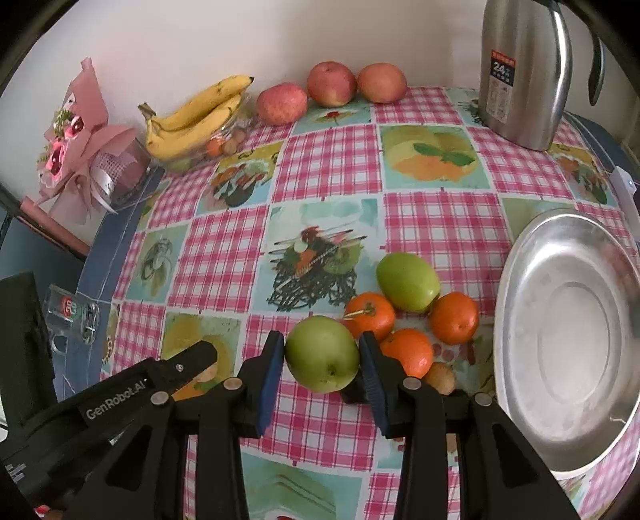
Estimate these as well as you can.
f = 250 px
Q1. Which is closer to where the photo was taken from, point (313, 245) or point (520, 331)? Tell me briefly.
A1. It's point (520, 331).

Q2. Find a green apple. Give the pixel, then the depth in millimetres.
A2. (322, 354), 109 mm

